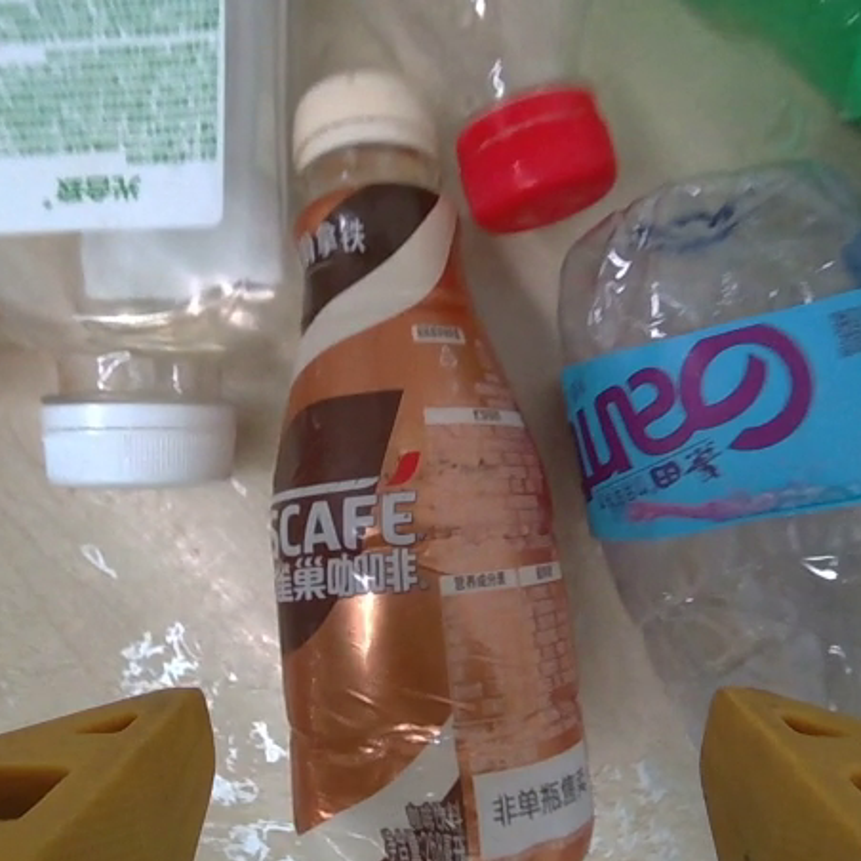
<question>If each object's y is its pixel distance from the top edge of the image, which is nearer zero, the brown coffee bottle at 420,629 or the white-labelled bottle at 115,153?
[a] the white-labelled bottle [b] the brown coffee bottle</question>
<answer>[a]</answer>
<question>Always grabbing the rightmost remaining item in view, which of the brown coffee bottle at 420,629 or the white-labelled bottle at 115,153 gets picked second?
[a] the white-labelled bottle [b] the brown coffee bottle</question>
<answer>[a]</answer>
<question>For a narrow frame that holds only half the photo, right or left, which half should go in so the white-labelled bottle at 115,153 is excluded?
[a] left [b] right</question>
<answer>[b]</answer>
